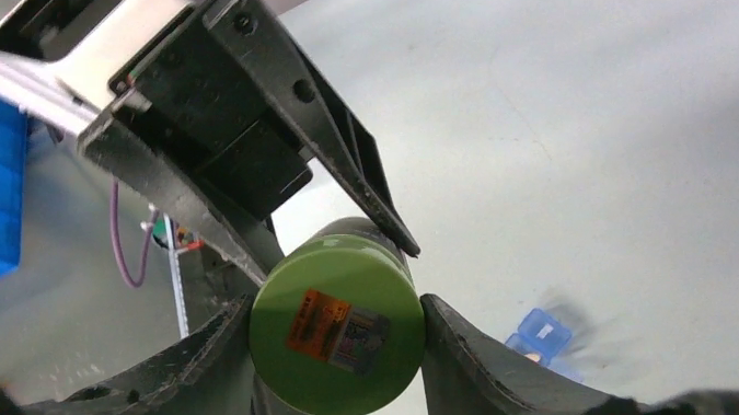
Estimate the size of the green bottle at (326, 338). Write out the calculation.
Physical span: about 4.9 cm
Endpoints: (268, 385), (408, 273)
Span in the image = sqrt((408 - 268)^2 + (385 - 273)^2) = 179 px
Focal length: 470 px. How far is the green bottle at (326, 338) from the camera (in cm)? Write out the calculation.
Distance = focal length * physical span / span in the image = 470 * 4.9 / 179 = 12.9 cm
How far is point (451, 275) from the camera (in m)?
0.478
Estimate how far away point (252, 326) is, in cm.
12.5
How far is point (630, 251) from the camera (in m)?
0.432
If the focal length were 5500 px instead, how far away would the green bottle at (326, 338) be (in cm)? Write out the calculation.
Distance = focal length * physical span / span in the image = 5500 * 4.9 / 179 = 150.6 cm
